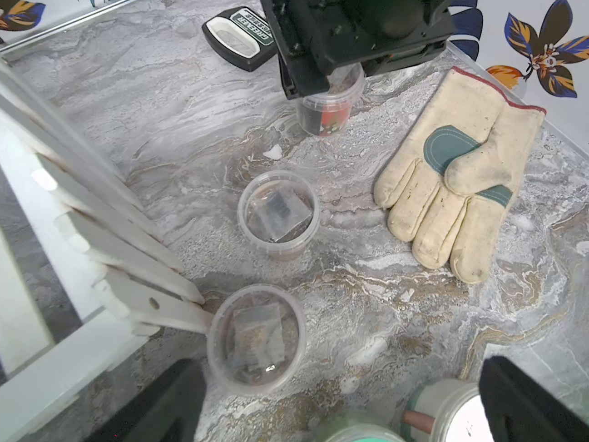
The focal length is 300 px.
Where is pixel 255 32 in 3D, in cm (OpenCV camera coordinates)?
(-4.9, -23.3, 40.4)

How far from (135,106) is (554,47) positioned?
53.9 cm

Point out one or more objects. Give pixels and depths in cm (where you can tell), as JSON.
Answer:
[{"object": "marble table", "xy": [139, 104], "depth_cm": 38.7}, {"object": "seed container", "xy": [327, 110]}, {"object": "work glove", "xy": [456, 193], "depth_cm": 30.6}]

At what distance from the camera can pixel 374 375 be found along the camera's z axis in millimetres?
267

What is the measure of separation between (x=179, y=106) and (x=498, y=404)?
398 millimetres

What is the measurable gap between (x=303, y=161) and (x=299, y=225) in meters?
0.110

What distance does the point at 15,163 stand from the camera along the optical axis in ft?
0.662

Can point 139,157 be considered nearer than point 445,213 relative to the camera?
No

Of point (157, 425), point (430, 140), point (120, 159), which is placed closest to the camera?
point (157, 425)

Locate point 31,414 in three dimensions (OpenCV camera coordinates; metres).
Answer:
(-0.106, 0.074, 0.150)

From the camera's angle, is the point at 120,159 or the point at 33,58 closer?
the point at 120,159

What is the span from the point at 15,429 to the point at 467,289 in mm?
315

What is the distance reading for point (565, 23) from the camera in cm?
32.4

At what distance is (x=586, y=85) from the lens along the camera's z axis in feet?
1.116

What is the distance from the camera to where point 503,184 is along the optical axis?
0.998 feet

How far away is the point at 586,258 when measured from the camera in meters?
0.283

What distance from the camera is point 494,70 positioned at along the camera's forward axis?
0.434m

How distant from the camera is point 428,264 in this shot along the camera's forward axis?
0.932 ft
